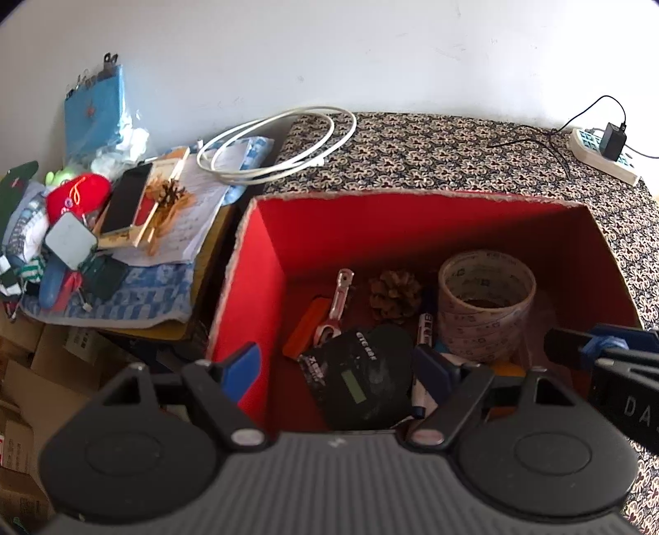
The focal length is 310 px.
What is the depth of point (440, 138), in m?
0.471
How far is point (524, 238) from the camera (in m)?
0.242
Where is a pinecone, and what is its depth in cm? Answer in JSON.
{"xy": [396, 292], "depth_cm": 26.7}
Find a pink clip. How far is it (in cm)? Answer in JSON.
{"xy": [340, 296], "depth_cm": 28.0}
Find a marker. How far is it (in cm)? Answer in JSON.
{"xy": [424, 325], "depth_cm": 26.6}
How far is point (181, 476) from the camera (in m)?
0.042
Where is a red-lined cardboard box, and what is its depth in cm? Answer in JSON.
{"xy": [264, 263], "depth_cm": 24.6}
